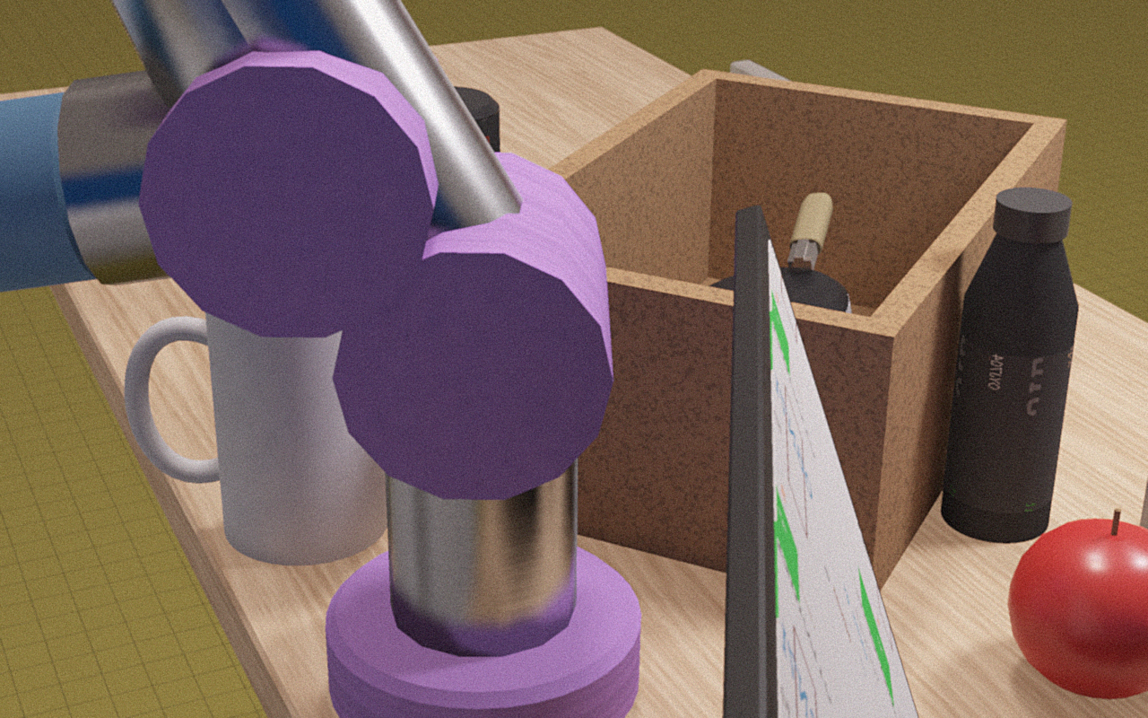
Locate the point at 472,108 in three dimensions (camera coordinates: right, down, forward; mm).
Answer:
(-50, -122, 868)

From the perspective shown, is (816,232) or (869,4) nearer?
(816,232)

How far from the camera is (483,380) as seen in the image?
1.831 ft

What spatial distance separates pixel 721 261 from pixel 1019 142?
7.85 inches

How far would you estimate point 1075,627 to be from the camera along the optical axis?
62.9 centimetres

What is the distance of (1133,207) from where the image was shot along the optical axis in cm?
325.1

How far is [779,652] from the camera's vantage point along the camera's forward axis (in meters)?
0.337

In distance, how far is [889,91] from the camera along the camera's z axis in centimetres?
391.1

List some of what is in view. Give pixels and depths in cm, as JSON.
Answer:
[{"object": "plug", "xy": [809, 232], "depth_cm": 87.7}, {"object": "bottle", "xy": [1013, 373], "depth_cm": 72.6}]

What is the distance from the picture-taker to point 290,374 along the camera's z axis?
0.701 meters

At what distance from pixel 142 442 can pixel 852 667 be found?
1.281ft

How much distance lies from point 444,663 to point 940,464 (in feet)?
0.896

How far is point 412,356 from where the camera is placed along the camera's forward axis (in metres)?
0.554

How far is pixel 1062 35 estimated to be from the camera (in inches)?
171.33

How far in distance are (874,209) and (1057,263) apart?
24.6 centimetres

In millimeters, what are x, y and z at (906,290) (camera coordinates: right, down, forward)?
(131, -27, 701)

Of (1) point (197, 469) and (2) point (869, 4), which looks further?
(2) point (869, 4)

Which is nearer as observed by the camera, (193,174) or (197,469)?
(193,174)
